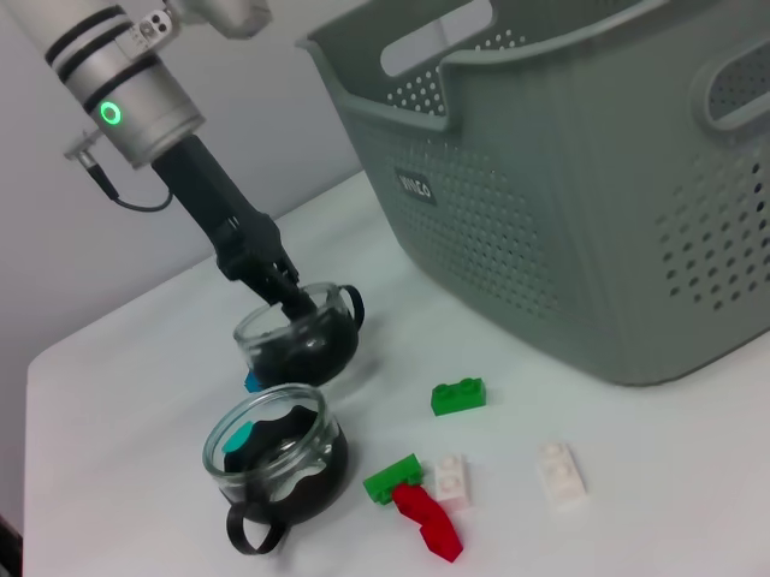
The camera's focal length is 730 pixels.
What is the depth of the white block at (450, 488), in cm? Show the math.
Physical span ≈ 3.0 cm
Opposite edges: (448, 456), (453, 511)
Span in the image = √((453 - 448)² + (511 - 456)²) = 55 px
Distance = focal length · physical span / span in the image = 730 · 3.0 / 55 = 39.8 cm
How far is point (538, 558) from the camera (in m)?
0.33
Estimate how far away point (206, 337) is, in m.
0.66
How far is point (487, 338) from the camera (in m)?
0.49
